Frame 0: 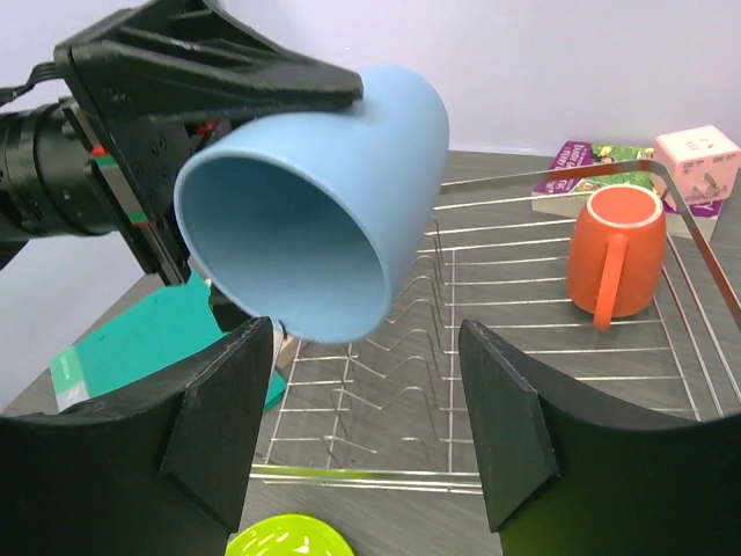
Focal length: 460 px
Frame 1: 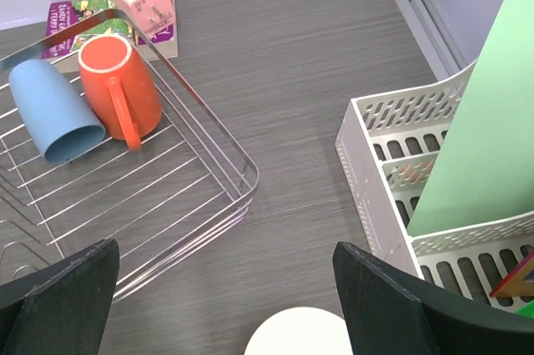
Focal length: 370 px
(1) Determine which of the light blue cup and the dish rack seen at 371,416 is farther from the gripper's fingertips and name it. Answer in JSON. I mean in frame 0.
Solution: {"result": "dish rack"}
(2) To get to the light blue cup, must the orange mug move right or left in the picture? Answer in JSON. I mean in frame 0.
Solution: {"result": "left"}
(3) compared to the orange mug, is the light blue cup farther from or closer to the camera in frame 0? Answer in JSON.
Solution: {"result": "closer"}
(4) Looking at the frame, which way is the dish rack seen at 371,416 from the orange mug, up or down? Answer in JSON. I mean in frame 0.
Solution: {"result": "down"}
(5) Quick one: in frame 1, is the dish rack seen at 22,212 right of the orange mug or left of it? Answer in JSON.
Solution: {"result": "left"}
